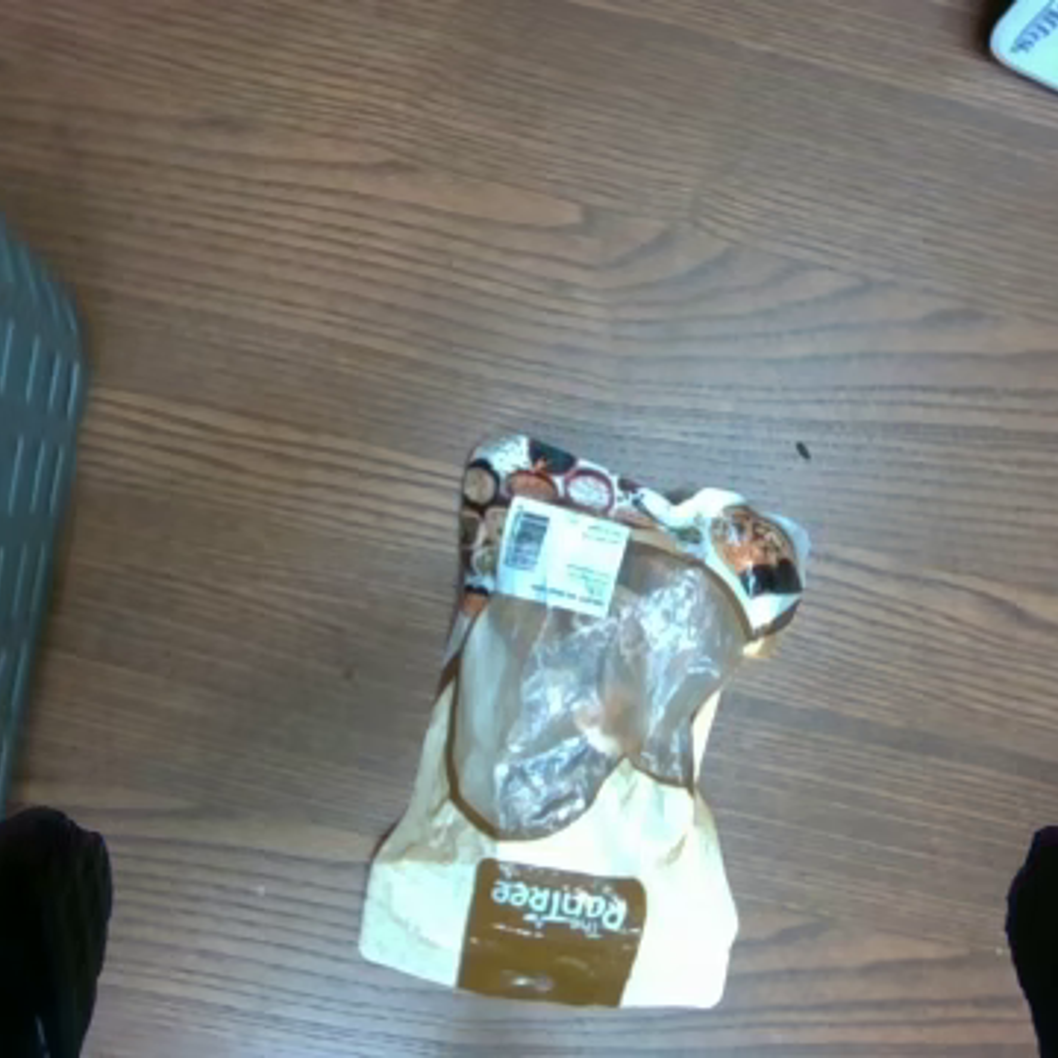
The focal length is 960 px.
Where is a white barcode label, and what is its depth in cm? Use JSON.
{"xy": [562, 545], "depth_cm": 37.9}
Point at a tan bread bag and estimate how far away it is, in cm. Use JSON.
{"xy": [551, 891], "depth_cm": 37.4}
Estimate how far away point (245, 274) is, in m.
0.397
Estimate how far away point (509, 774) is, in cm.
37.5
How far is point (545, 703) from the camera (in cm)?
37.2
